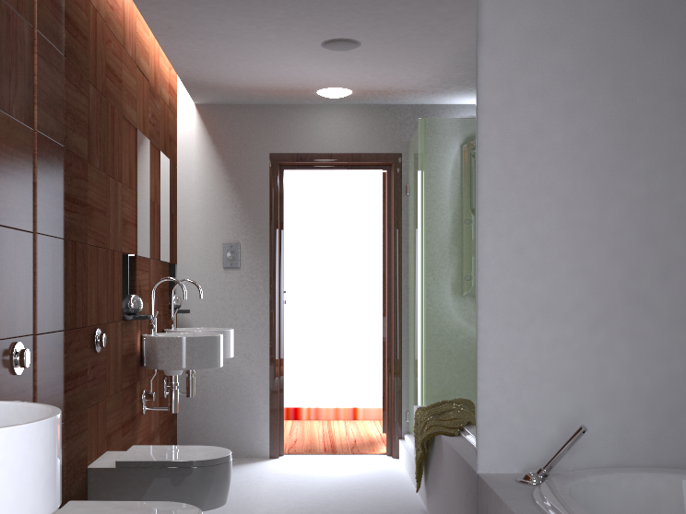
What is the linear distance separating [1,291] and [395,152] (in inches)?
54.2

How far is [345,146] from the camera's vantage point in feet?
9.41

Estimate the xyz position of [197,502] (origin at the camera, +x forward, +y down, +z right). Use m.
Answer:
(2.79, 0.85, -0.50)

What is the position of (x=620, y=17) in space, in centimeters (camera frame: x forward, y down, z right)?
(295, -84, 97)

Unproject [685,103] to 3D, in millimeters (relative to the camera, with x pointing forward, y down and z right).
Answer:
(2948, -536, 1199)

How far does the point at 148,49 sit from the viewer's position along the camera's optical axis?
112 inches

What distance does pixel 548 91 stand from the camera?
293 centimetres

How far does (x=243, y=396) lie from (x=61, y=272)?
0.76 metres

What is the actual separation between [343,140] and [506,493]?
1.30 meters

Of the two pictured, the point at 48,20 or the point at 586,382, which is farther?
the point at 586,382

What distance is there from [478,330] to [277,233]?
781mm

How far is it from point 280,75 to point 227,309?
836mm

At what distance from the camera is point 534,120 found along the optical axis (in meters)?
2.92

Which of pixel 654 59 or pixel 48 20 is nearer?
pixel 48 20

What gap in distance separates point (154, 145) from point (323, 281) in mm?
755

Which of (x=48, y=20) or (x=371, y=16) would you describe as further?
(x=371, y=16)

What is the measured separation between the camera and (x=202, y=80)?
9.37ft

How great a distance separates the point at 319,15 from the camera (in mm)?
2885

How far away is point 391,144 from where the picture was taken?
2.87 m

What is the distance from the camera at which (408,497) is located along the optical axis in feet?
9.27

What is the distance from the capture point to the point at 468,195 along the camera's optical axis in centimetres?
288
